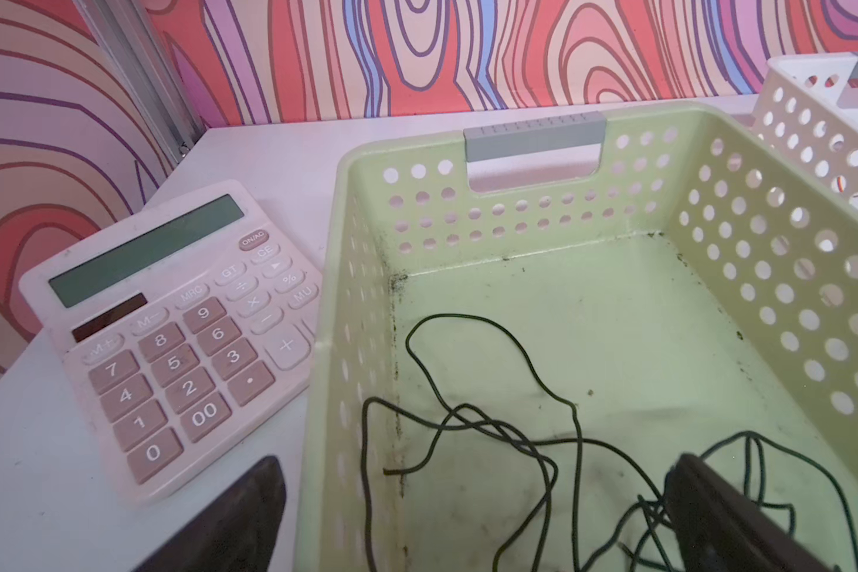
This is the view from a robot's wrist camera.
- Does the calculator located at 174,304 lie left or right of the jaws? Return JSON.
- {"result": "left"}
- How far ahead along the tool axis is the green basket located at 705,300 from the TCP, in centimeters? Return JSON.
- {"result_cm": 13.1}
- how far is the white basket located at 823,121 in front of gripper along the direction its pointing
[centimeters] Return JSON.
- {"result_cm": 16.6}
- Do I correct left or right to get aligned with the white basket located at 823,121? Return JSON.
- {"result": "right"}
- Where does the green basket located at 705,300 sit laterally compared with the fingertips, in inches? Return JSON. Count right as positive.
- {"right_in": 5.3}
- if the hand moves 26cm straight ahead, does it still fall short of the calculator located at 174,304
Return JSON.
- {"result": false}
